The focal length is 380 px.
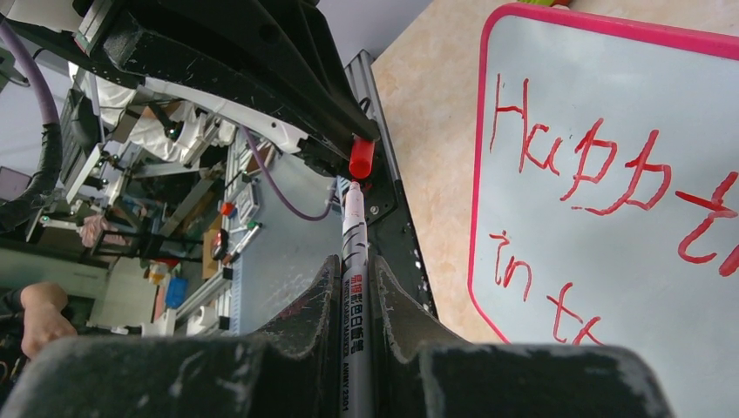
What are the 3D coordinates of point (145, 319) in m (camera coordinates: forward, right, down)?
(4.164, -2.506, 1.197)

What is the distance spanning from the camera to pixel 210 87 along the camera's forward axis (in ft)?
0.539

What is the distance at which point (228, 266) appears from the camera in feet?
2.922

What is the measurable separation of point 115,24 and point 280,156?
2.571ft

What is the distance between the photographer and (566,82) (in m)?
0.192

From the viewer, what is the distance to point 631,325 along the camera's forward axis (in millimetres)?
207

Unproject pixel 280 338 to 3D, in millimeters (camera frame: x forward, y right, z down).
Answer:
(70, -17, 24)

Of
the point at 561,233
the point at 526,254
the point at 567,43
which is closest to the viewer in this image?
the point at 567,43

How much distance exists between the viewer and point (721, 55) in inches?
5.14

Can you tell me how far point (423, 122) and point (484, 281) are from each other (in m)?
0.308

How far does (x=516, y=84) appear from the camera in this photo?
0.737ft

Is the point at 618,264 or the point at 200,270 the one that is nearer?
the point at 618,264

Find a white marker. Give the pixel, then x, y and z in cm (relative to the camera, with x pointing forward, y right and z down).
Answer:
[355, 248], at (14.3, -0.6, 1.4)

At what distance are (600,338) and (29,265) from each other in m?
5.493

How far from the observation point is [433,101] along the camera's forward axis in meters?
0.578

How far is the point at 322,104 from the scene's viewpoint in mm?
184

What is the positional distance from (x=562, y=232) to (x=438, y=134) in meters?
0.339

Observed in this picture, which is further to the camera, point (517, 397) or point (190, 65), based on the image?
point (190, 65)
